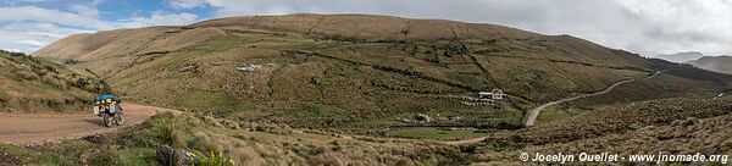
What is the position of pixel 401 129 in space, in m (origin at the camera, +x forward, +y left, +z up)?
(79.12, -5.40, -7.04)

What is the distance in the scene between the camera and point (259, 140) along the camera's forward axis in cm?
2536

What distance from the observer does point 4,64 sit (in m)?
29.5

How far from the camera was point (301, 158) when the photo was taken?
23.1 m

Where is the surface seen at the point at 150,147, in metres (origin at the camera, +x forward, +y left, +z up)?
(16.00, 6.53, -1.94)

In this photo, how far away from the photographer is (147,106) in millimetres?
36562

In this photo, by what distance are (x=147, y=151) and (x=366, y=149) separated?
16.8m

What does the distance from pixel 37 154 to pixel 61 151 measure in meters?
0.84

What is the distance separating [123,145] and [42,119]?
9460 millimetres

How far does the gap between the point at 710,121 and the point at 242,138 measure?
26.1 m

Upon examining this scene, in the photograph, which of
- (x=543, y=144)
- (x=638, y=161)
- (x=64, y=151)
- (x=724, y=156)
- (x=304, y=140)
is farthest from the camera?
(x=543, y=144)

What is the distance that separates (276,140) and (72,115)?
9717 mm

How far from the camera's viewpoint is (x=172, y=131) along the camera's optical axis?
17.6 m

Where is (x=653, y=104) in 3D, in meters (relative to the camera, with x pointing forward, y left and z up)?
(61.34, -33.39, -2.48)

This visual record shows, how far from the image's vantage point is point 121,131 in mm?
18062

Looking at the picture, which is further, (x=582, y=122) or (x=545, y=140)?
(x=582, y=122)

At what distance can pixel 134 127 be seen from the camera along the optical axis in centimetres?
1856

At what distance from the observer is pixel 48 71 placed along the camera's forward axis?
33562 millimetres

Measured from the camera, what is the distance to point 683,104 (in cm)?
5641

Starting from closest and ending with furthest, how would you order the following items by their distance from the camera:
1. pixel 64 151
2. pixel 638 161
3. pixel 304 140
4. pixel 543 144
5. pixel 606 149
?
pixel 64 151 < pixel 638 161 < pixel 606 149 < pixel 304 140 < pixel 543 144

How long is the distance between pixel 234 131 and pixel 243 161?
1218 cm

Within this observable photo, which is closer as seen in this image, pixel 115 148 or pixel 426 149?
pixel 115 148
